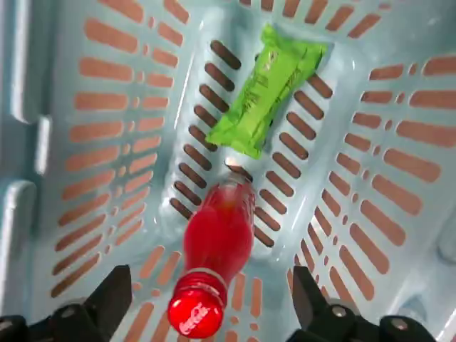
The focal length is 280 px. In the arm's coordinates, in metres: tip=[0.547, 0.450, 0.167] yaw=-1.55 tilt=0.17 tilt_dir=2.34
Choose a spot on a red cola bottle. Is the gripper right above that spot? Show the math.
Red cola bottle: pixel (213, 249)
Where the gripper would land: (213, 268)
Error right in the image ≈ -0.004 m
Error up in the image ≈ 0.002 m
Image right, in the arm's axes = (cos(yaw), sin(yaw)) = (cos(-1.55), sin(-1.55)) = (0.021, -1.000)
Image up, in the arm's axes = (-sin(yaw), cos(yaw)) = (1.000, 0.021)
Move = error right × image right + error up × image up = -0.004 × (0.021, -1.000) + 0.002 × (1.000, 0.021) = (0.002, 0.004) m
New position = tip + move = (0.547, 0.450) + (0.002, 0.004) = (0.549, 0.454) m
Length of the move = √(0.002² + 0.004²) = 0.004 m
Lined up (within 0.02 m)? 0.004 < 0.02, so yes
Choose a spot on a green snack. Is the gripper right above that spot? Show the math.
Green snack: pixel (265, 89)
Where the gripper would land: (213, 268)
Error right in the image ≈ 0.027 m
Error up in the image ≈ 0.103 m
Image right, in the arm's axes = (cos(yaw), sin(yaw)) = (cos(-1.55), sin(-1.55)) = (0.021, -1.000)
Image up, in the arm's axes = (-sin(yaw), cos(yaw)) = (1.000, 0.021)
Move = error right × image right + error up × image up = 0.027 × (0.021, -1.000) + 0.103 × (1.000, 0.021) = (0.104, -0.025) m
New position = tip + move = (0.547, 0.450) + (0.104, -0.025) = (0.651, 0.425) m
Length of the move = √(0.104² + (-0.025)²) = 0.107 m
Lined up (within 0.02 m)? 0.107 ≥ 0.02, so no
